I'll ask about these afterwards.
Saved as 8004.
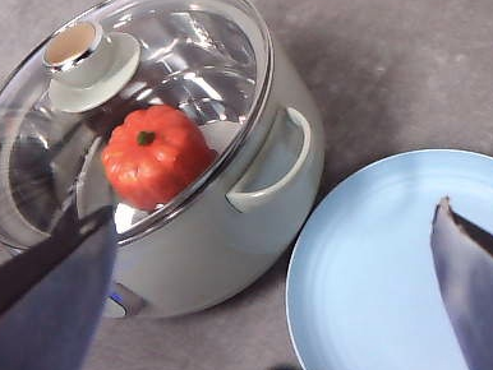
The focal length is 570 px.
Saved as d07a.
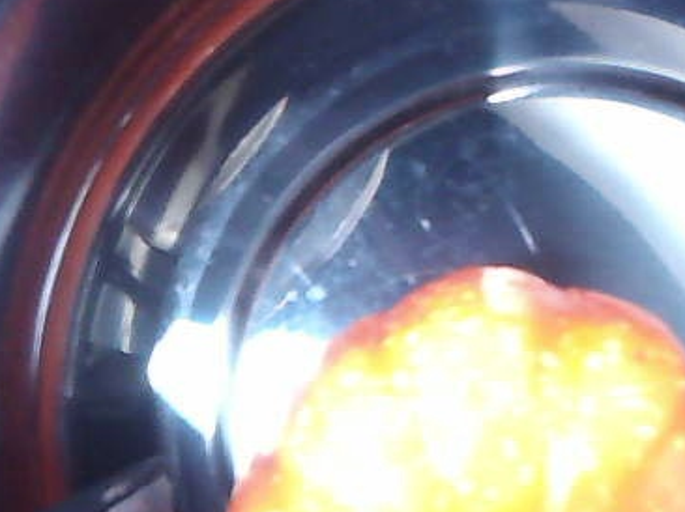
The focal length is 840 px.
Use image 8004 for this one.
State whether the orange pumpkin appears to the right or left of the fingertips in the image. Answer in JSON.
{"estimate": "left"}
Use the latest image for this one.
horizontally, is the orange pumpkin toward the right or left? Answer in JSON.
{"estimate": "right"}
